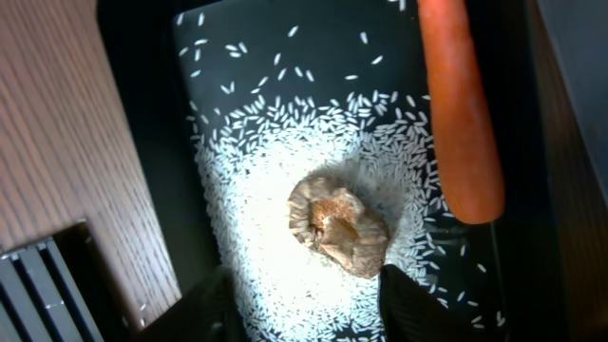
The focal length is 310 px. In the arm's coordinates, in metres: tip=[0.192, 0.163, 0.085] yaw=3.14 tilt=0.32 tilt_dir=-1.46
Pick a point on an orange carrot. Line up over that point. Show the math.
Orange carrot: at (465, 143)
Where the gripper would land: (309, 214)
Gap right in the image ~ 0.077 m
Gap up in the image ~ 0.039 m
Image right, in the arm's axes = (cos(yaw), sin(yaw)) = (cos(3.14), sin(3.14)) = (-1.000, 0.002)
Image up, in the arm's axes = (-sin(yaw), cos(yaw)) = (-0.002, -1.000)
Move = gap right * image right + gap up * image up = 0.077 * (-1.000, 0.002) + 0.039 * (-0.002, -1.000) = (-0.077, -0.039) m
Target = tip + move = (0.192, 0.163) + (-0.077, -0.039) = (0.115, 0.124) m
Distance to move = sqrt((-0.077)**2 + (-0.039)**2) = 0.086 m
Lined up before the move (within 0.02 m)? 0.086 >= 0.02, so no
